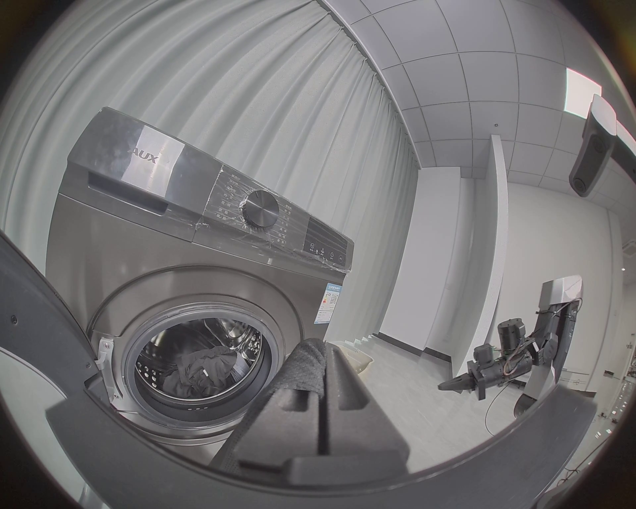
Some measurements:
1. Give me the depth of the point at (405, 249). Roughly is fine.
2.4 m
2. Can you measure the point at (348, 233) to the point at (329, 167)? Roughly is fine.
0.5 m
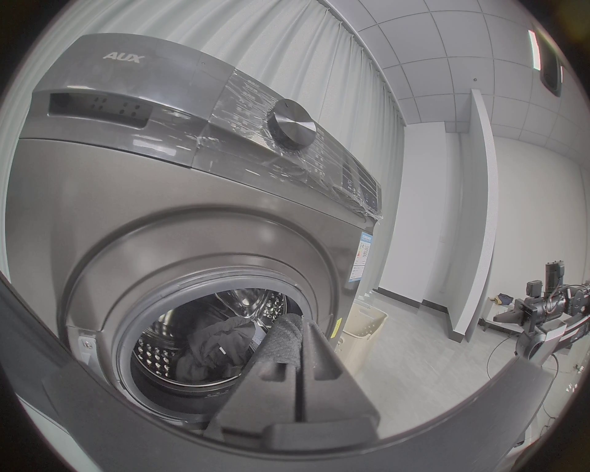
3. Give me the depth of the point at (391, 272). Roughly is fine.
2.1 m
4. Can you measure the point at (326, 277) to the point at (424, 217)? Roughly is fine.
2.4 m
